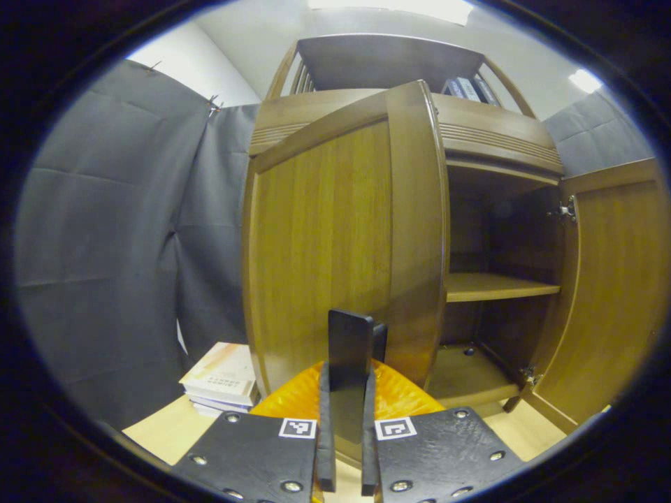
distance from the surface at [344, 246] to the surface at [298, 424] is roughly 5 in
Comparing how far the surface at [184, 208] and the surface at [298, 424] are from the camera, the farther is the surface at [184, 208].
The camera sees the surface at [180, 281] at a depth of 25 in.
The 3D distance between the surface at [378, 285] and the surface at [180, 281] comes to 30 in.
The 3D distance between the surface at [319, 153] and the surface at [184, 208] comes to 27 in.
